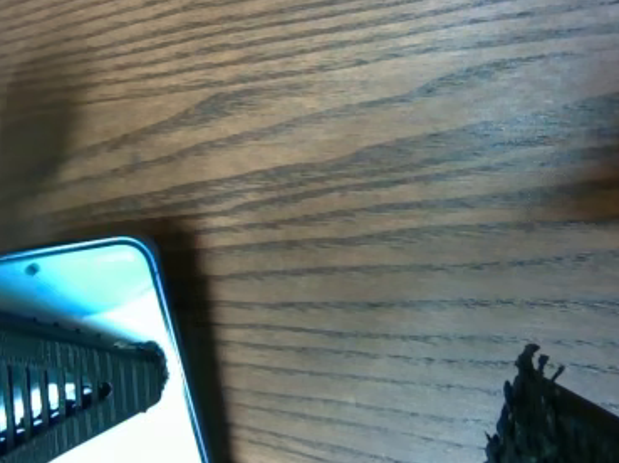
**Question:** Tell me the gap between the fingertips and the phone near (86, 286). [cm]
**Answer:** 10.0 centimetres from the fingertips.

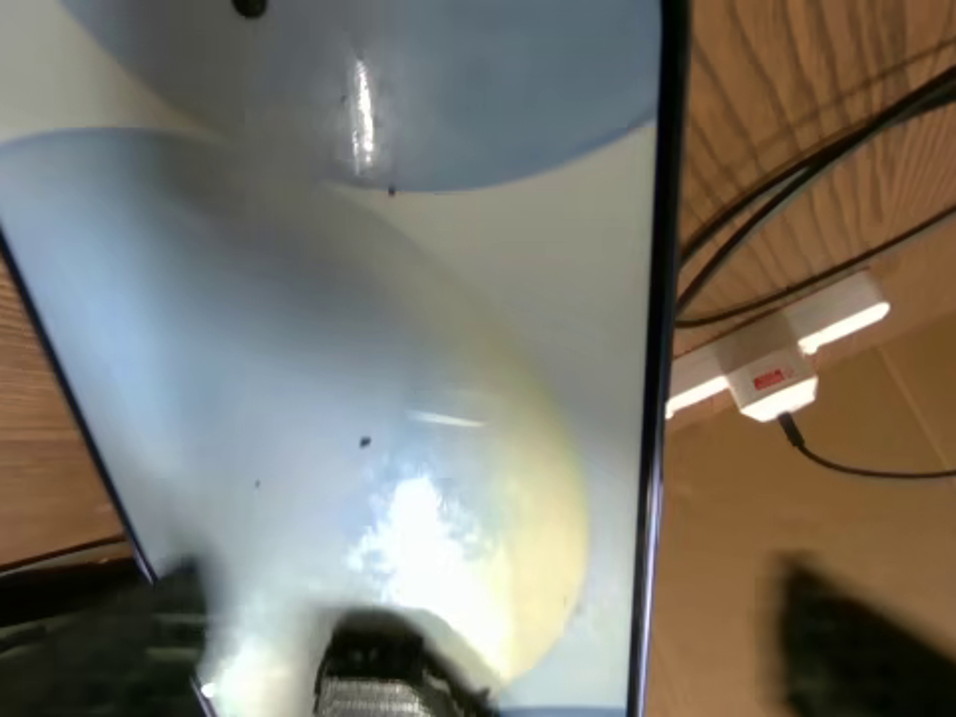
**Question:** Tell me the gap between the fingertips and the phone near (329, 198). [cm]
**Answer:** 6.1 centimetres from the fingertips.

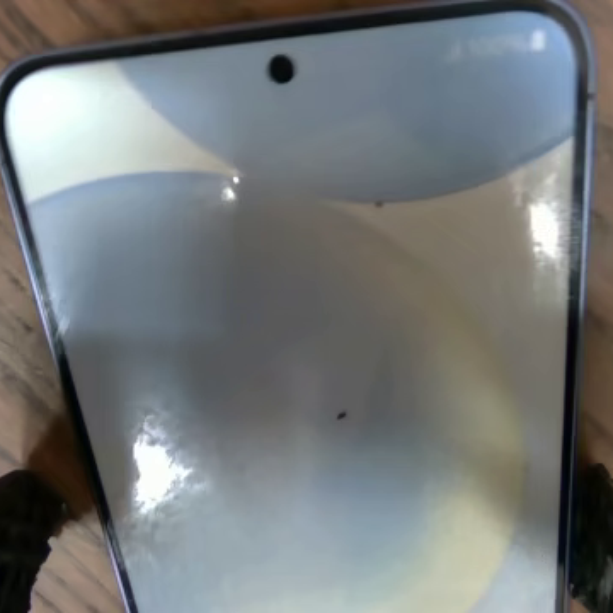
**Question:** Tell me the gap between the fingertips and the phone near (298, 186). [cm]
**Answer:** 5.4 centimetres from the fingertips.

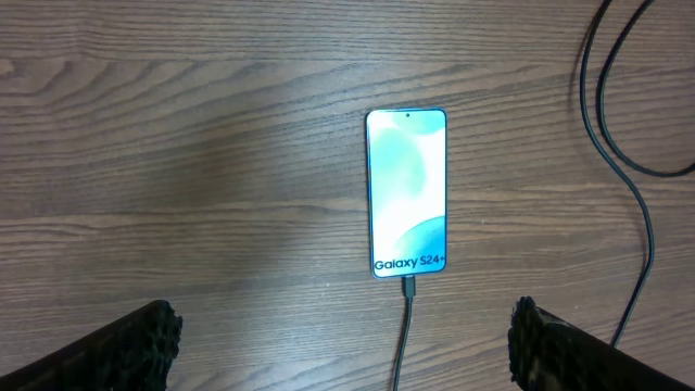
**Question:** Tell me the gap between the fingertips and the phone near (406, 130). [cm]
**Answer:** 24.8 centimetres from the fingertips.

